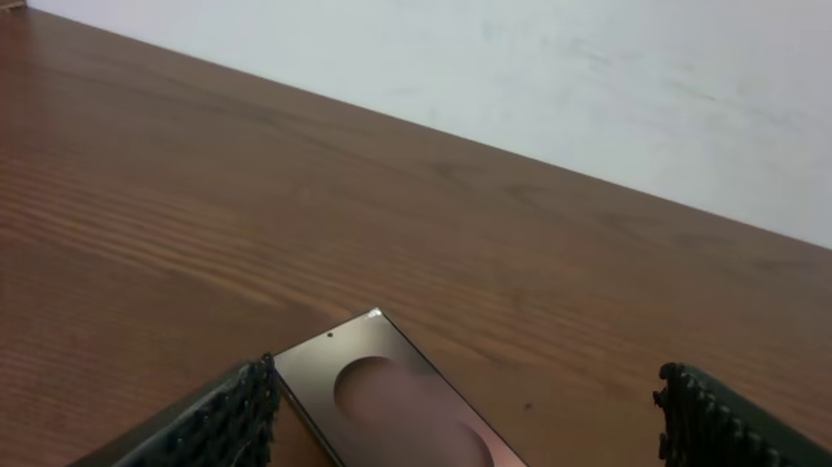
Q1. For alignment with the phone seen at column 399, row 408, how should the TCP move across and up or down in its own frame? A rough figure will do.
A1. left 4 cm, then down 14 cm

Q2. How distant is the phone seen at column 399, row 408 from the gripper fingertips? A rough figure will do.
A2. 19 cm

